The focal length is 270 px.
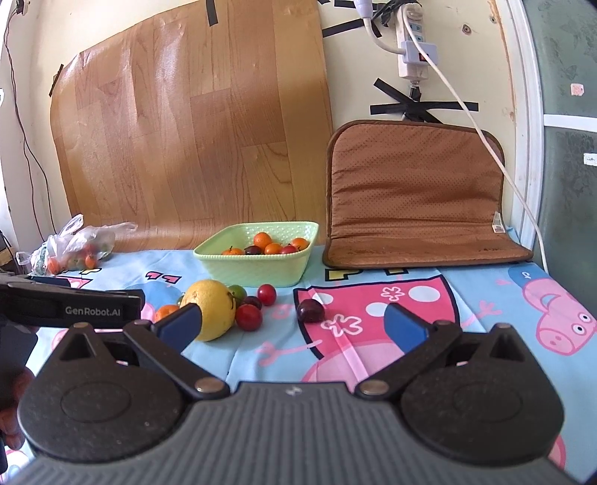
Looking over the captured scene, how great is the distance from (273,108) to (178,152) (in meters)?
0.22

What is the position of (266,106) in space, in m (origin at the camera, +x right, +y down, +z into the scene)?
(-0.044, -0.244, 0.469)

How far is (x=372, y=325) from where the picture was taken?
0.28 m

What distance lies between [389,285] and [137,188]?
1.918 feet

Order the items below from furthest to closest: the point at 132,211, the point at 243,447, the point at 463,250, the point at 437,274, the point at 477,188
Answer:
the point at 132,211 → the point at 477,188 → the point at 463,250 → the point at 437,274 → the point at 243,447

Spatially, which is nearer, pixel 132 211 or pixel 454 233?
pixel 454 233

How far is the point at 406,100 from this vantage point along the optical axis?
446 mm

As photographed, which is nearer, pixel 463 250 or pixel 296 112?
pixel 463 250

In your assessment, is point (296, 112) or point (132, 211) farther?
point (132, 211)

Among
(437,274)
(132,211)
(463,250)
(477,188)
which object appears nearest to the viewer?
(437,274)

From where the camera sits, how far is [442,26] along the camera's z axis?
1.224ft

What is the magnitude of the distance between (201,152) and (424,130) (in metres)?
0.44

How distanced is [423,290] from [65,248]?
0.71m

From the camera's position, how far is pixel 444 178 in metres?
0.47

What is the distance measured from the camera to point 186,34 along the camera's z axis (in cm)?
43.6

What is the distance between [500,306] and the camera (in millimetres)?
259

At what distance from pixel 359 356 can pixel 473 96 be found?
21.07 inches

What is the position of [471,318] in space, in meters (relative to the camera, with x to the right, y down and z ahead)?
(0.199, 0.087, 0.252)

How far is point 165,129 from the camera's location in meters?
0.52

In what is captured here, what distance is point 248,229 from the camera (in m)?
0.53

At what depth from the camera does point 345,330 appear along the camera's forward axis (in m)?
0.28

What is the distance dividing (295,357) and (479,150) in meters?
0.51

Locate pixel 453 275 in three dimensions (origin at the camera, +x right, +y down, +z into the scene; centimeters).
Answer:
(23.0, 5.0, 34.2)
